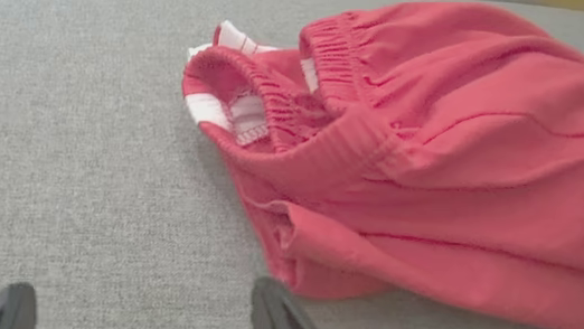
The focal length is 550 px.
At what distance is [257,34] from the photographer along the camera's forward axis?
0.327 m

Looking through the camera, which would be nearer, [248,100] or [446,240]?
[446,240]

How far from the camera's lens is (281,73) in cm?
24.7

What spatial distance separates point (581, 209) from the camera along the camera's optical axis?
192mm

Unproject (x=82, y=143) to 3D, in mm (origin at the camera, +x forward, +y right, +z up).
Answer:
(213, -83, 10)

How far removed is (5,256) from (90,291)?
32mm

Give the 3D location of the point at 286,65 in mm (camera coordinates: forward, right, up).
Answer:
(249, -3, 41)

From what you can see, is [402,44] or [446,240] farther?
[402,44]

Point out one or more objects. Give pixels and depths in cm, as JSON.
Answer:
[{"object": "garment", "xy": [467, 158], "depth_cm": 18.1}]

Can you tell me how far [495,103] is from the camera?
7.67 inches

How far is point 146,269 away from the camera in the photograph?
0.174 metres

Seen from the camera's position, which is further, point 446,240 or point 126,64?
point 126,64

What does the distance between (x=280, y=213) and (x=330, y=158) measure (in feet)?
0.081

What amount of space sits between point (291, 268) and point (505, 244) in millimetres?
64

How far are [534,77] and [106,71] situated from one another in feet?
0.569

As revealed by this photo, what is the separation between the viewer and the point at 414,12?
0.246m

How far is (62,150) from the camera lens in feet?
0.683

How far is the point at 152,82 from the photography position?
26.1 centimetres
